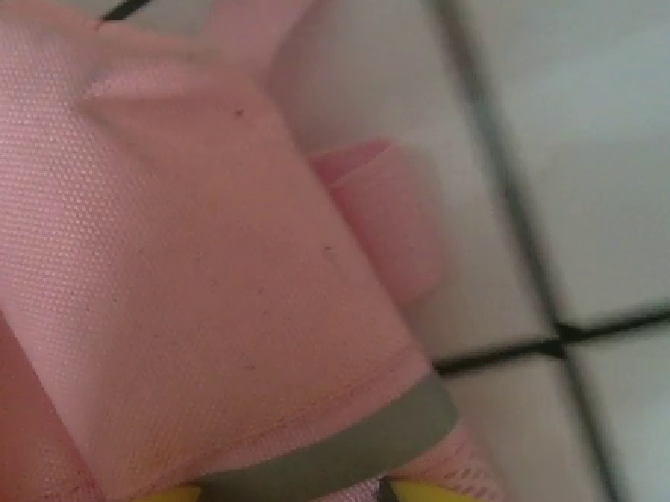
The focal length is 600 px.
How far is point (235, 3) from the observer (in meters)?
0.131

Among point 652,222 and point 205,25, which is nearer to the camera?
point 652,222

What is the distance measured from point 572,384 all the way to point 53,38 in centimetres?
11.4

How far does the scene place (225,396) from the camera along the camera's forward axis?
97 millimetres

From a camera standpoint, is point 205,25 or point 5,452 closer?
point 5,452

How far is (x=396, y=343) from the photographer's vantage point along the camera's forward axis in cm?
10.4

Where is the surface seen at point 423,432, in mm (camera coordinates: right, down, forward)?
(14, 30, 97)

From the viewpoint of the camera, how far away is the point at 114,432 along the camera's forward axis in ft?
0.319

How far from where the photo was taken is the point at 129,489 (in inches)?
3.79

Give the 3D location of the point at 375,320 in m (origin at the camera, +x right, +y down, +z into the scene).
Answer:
(0.007, 0.012, 0.105)

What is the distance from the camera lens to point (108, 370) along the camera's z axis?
9.8 cm

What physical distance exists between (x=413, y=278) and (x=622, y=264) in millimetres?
36

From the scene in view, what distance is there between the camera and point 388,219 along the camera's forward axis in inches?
4.65

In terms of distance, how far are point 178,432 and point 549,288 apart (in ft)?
0.233

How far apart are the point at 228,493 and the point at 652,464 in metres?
0.075

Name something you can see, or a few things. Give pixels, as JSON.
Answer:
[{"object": "grey edge band", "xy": [326, 461]}]

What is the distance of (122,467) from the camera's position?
0.317ft
